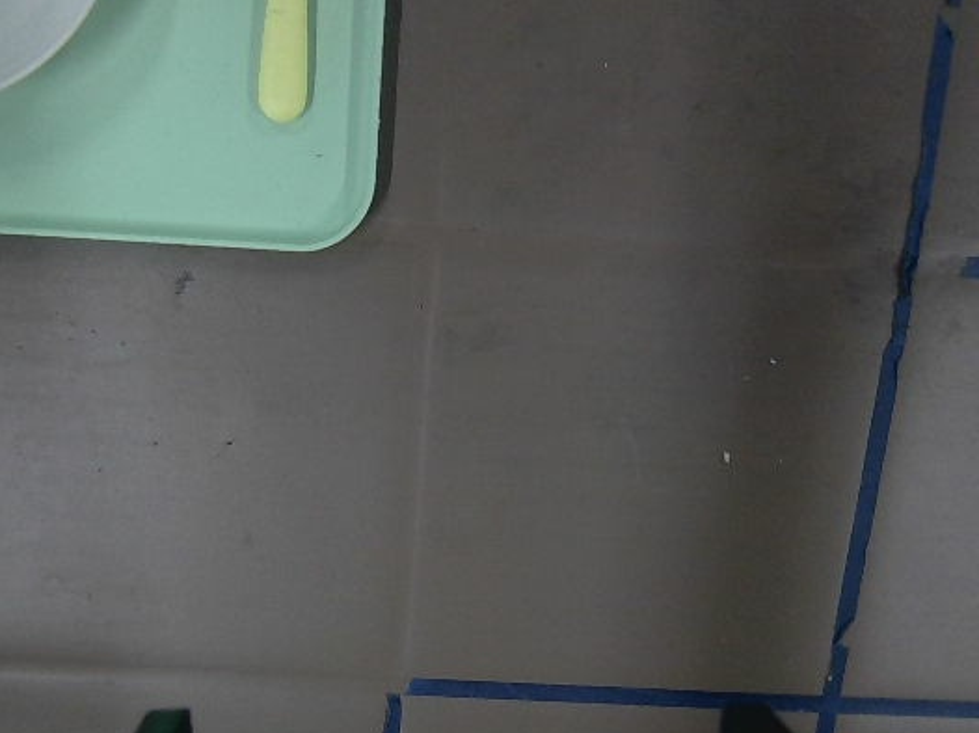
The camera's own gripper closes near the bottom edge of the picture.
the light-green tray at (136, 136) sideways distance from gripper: 12.9 cm to the left
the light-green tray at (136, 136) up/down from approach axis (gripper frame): 16.1 cm up
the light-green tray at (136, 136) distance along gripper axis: 25.3 cm
